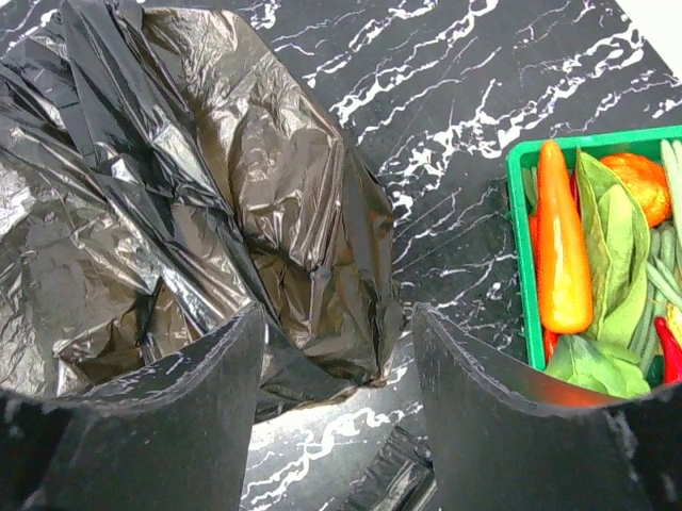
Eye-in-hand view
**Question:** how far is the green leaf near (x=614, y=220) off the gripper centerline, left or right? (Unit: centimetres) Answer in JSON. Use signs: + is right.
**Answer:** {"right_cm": 24.0}

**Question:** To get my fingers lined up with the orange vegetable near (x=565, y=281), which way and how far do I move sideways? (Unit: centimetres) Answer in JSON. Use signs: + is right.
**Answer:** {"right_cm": 19.7}

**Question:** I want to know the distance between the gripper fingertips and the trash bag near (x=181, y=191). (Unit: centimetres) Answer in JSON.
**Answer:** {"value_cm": 10.5}

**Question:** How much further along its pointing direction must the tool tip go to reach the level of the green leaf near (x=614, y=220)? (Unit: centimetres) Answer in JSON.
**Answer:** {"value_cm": 17.9}

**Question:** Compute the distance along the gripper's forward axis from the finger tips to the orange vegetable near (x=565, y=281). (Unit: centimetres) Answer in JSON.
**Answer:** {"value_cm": 14.0}

